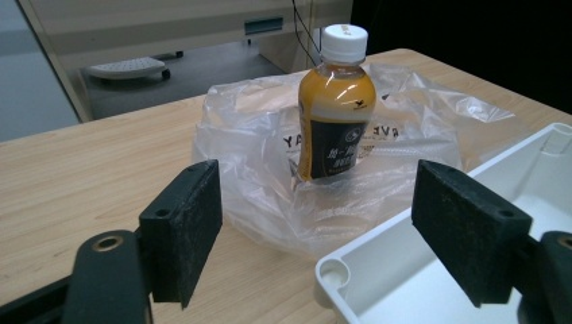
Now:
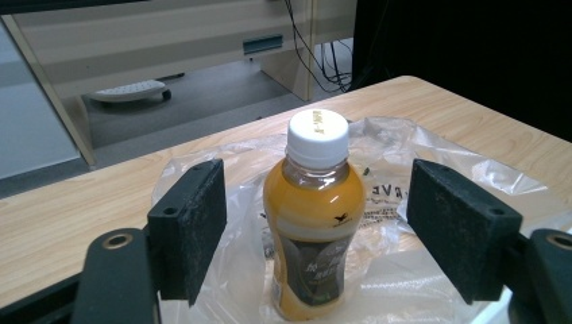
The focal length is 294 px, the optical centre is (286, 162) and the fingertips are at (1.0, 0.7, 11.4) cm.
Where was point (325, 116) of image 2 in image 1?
[350, 27]
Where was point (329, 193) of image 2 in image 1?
[352, 83]
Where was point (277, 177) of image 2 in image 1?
[312, 76]
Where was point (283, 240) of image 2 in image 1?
[313, 126]
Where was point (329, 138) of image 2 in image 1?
[355, 37]
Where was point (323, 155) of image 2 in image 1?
[349, 51]
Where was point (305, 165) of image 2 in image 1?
[335, 60]
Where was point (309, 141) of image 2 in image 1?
[340, 38]
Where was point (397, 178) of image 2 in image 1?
[394, 121]
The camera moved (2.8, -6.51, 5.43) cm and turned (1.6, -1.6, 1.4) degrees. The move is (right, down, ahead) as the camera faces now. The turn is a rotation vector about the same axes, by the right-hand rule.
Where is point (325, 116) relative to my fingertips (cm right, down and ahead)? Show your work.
Match in image 1: (350, 27)
Lens distortion: small
With the camera's turn undone = (350, 27) rotated by (-1.6, 1.6, -1.4) degrees = (355, 34)
Disparity in y = 34 - 116 = -82 px
Pixels from centre = 34 - 162 = -128 px
Depth = (focal length * move down - pixels from centre * move ahead) / disparity = (294 * (-6.51) - (-128) * 5.43) / (-82) = (-1913.94 - (-695.04)) / (-82) = -1218.9 / (-82) = 14.9 cm
Right of the camera = (x - centre x) * depth / focal length = (325 - 286) * 14.9 / 294 = 2.0 cm
Down from the camera = (y - centre y) * depth / focal length = (116 - 162) * 14.9 / 294 = -2.3 cm
From the fingertips = (right, down, depth) - fingertips = (2.0, -2.3, 14.9) - (1.0, 0.7, 11.4) = (1.0, -3.0, 3.5) cm
Between the fingers? no
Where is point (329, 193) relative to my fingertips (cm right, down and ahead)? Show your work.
Match in image 1: (352, 83)
Lens distortion: small
With the camera's turn undone = (352, 83) rotated by (-1.6, 1.6, -1.4) degrees = (358, 90)
Disparity in y = 90 - 193 = -103 px
Pixels from centre = 90 - 162 = -72 px
Depth = (focal length * move down - pixels from centre * move ahead) / disparity = (294 * (-6.51) - (-72) * 5.43) / (-103) = (-1913.94 - (-390.96)) / (-103) = -1522.98 / (-103) = 14.8 cm
Right of the camera = (x - centre x) * depth / focal length = (329 - 286) * 14.8 / 294 = 2.2 cm
Down from the camera = (y - centre y) * depth / focal length = (193 - 162) * 14.8 / 294 = 1.6 cm
From the fingertips = (right, down, depth) - fingertips = (2.2, 1.6, 14.8) - (1.0, 0.7, 11.4) = (1.2, 0.9, 3.4) cm
Between the fingers? no
